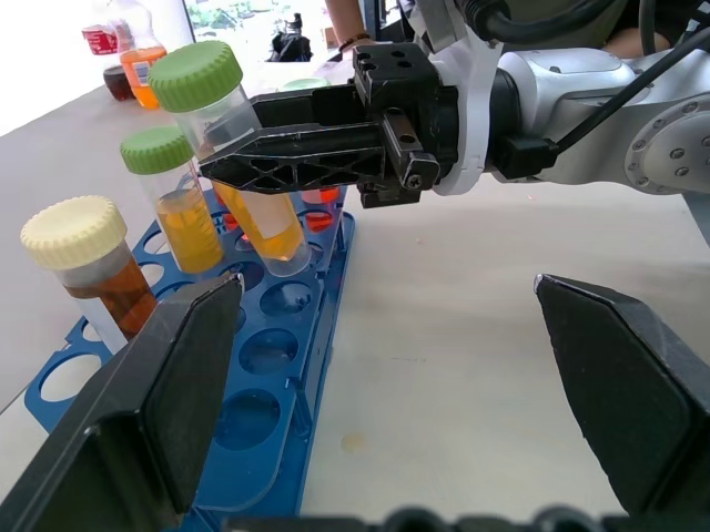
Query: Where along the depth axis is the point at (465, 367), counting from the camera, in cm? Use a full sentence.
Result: The range from the camera to the point at (465, 367) is 25.2 cm.
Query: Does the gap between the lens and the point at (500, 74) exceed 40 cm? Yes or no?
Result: No.
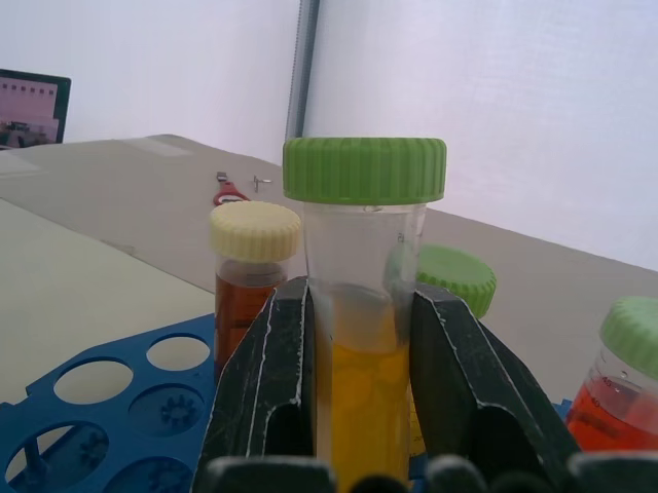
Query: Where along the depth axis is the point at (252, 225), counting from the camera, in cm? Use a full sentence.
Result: The range from the camera to the point at (252, 225) is 14.4 cm.
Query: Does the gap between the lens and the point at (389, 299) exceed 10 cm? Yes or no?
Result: No.
